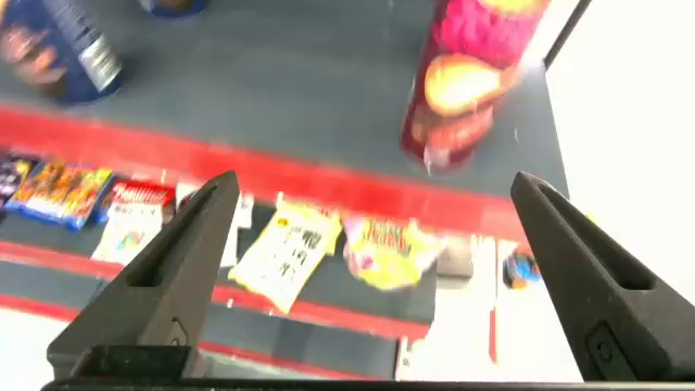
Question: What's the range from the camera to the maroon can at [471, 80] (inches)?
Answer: around 8.5 in

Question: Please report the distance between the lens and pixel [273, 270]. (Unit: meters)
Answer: around 0.643 m

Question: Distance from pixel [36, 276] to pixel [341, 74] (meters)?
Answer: around 1.162 m

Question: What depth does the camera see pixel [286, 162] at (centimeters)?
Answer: around 29.0 cm

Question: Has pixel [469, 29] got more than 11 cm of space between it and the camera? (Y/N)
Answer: Y

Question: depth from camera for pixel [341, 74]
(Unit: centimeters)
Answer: around 35.3 cm

